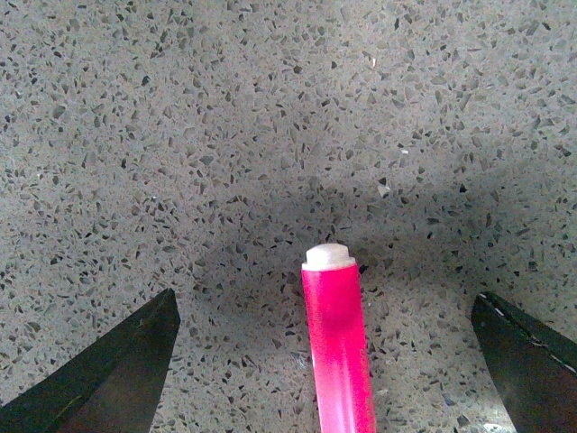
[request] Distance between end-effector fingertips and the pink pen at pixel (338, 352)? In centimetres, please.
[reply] 1.5 cm
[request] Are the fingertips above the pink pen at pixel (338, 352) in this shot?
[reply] yes
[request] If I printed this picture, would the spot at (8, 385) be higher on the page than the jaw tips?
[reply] no
